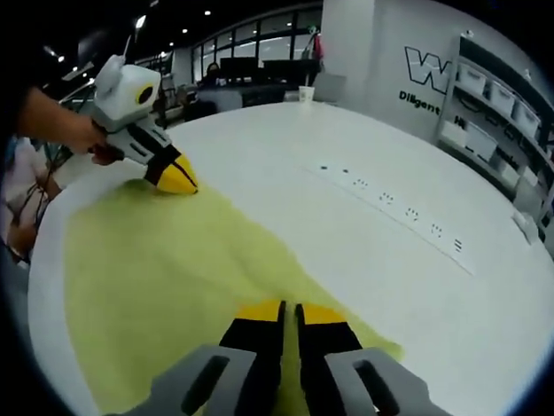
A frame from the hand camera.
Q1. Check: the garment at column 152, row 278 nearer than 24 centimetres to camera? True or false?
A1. true

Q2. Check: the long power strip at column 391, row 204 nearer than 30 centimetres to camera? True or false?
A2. true

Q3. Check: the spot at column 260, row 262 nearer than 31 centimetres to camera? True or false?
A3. true

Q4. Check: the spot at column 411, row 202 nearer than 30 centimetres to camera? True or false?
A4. true

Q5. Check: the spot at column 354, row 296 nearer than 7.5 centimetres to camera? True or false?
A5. false

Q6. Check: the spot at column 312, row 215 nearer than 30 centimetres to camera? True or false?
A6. true

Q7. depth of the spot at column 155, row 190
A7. 21.2 centimetres

